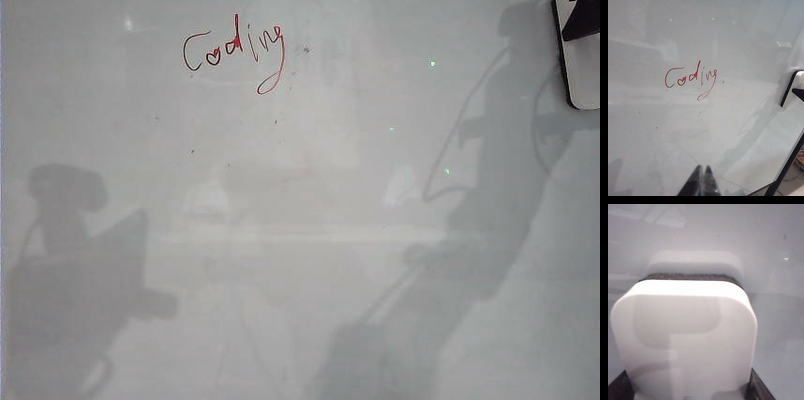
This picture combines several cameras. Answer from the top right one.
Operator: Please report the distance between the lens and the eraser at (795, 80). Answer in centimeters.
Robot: 50.6 cm from the camera.
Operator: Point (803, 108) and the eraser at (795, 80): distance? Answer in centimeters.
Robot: Somewhere around 18.1 cm.
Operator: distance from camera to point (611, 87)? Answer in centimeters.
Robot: 28.0 cm.
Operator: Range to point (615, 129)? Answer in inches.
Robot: 12.2 in, roughly.
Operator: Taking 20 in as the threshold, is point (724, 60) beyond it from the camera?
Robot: No.
